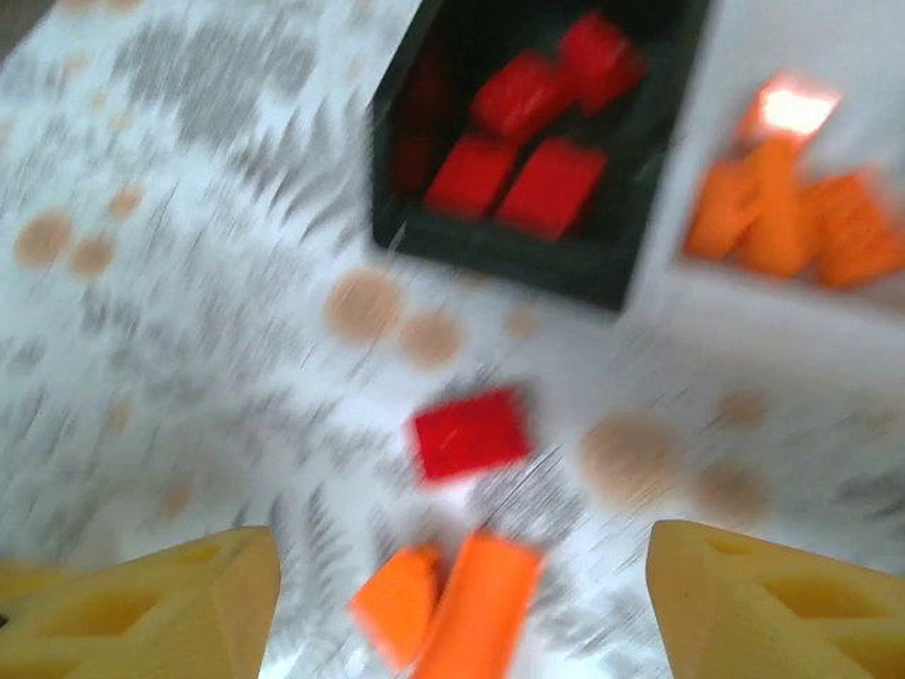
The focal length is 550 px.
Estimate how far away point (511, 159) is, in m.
0.27
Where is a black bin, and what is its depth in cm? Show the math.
Pixel: (495, 255)
Endpoints: (382, 79), (664, 157)
Size in pixels = sqrt((664 - 382)**2 + (157 - 79)**2) = 293 px
Real size ~ 11.8 cm
Depth = focal length * real size / size in pixels = 550 * 11.8 / 293 = 22.2 cm
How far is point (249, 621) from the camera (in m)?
0.08
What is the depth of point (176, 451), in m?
0.27
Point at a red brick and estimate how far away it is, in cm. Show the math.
Pixel: (470, 433)
Endpoints: (460, 398), (482, 471)
Size in pixels = sqrt((482 - 460)**2 + (471 - 398)**2) = 76 px
Real size ~ 3.2 cm
Depth = focal length * real size / size in pixels = 550 * 3.2 / 76 = 23.2 cm
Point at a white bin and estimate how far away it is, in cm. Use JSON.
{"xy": [856, 50], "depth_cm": 28.3}
